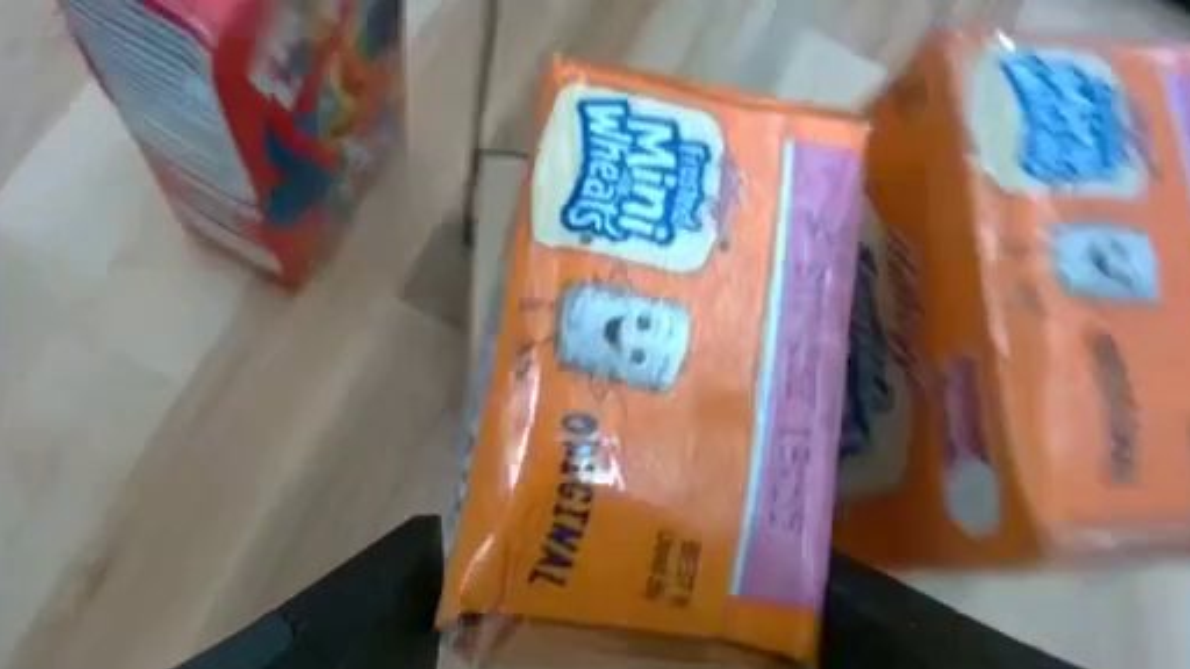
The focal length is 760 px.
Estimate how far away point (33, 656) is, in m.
0.21
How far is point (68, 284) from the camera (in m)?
0.24
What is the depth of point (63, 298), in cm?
23.9
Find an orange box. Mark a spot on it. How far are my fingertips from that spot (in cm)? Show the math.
Where the fingertips would meet: at (592, 549), depth ≈ 10.9 cm
Orange box: at (651, 382), depth ≈ 8.2 cm
Forward = object depth − fingertip depth = 8.2 − 10.9 = -2.7 cm
Right of the fingertips ≈ 0.4 cm
Down from the fingertips ≈ -2.3 cm
Total distance = √(forward² + right² + down²) = √((-2.7)² + 0.4² + (-2.3)²) = 3.6 cm
